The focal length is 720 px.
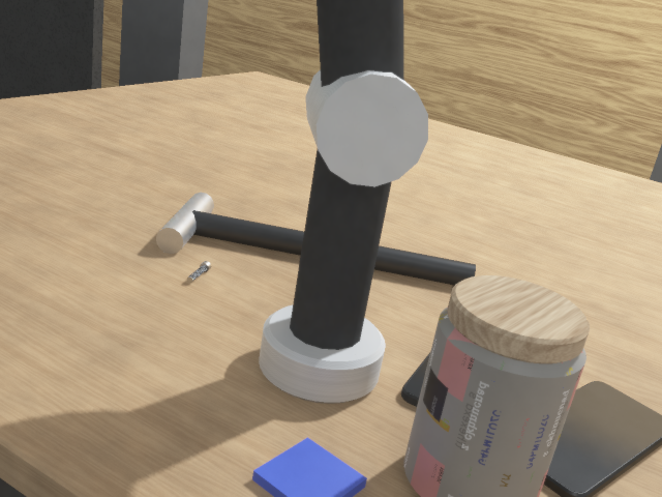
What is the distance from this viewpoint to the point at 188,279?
0.639 meters

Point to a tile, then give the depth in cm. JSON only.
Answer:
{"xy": [308, 473], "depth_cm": 43.0}

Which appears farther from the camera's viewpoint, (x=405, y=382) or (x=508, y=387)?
(x=405, y=382)

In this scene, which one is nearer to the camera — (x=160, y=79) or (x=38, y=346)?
(x=38, y=346)

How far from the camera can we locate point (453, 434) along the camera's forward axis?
1.318 feet

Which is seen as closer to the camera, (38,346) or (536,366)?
(536,366)

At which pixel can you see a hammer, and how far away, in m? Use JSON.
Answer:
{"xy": [292, 240], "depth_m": 0.719}

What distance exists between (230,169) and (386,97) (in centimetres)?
55.2

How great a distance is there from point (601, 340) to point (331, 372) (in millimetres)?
304

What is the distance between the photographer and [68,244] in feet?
2.214

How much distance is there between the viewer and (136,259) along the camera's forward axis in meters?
0.669

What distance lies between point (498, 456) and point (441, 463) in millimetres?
34

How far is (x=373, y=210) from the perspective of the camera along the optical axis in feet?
1.556

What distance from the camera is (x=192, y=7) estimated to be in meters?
2.631

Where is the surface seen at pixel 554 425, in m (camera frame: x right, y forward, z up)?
(0.123, 0.397, -0.097)

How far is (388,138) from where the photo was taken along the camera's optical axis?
440mm

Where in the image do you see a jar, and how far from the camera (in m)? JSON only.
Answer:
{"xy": [495, 389], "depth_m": 0.381}

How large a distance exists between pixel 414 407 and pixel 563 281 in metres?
0.333

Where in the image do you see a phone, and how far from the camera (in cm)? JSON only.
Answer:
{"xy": [603, 440], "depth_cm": 50.8}

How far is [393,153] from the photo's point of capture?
1.457 feet

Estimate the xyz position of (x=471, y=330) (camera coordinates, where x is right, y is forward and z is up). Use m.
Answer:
(0.075, 0.385, -0.044)
